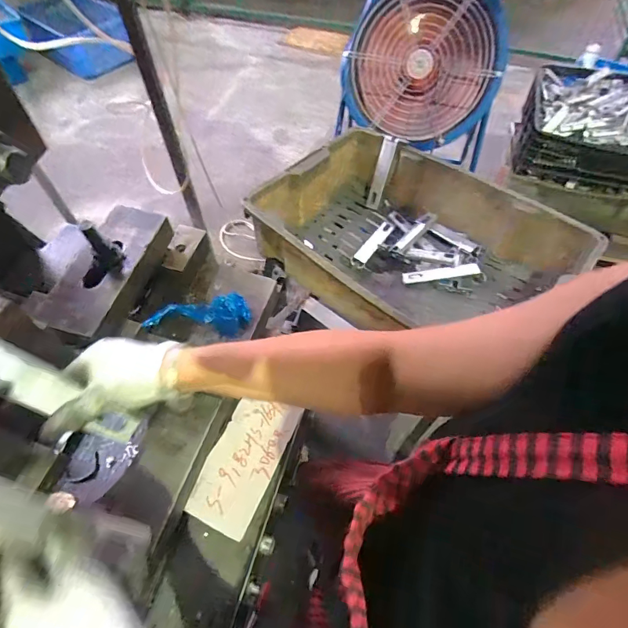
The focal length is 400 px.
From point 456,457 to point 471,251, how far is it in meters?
0.72

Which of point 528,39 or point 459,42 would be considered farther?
point 528,39

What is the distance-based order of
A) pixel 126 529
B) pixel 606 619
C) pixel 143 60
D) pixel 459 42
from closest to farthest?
pixel 606 619, pixel 126 529, pixel 143 60, pixel 459 42

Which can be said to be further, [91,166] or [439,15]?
[91,166]

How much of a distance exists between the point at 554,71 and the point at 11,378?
194.2cm

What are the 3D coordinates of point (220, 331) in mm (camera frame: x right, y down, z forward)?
(-134, 25, 580)

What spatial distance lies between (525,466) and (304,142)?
207.8cm

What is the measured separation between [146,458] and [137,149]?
1.89 metres

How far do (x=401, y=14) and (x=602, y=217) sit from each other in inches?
42.86

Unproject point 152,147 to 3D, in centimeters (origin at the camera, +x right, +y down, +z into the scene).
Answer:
(-78.3, -80.7, 196.5)

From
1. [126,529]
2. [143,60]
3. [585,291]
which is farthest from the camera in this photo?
[143,60]

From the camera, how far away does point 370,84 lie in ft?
3.90

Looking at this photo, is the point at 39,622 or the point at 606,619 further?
the point at 39,622

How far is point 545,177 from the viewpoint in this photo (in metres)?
1.53

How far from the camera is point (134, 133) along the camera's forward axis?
2.02 meters

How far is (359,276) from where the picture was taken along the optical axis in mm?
854

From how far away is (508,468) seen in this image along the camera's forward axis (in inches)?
7.89

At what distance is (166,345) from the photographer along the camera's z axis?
14.49 inches

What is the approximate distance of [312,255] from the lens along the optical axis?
2.342 ft

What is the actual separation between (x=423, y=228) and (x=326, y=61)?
192.3 cm

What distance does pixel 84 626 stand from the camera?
0.26m

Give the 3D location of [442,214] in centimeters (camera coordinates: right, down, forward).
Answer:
(28.9, -22.4, 91.1)

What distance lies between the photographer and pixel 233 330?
58.4 centimetres
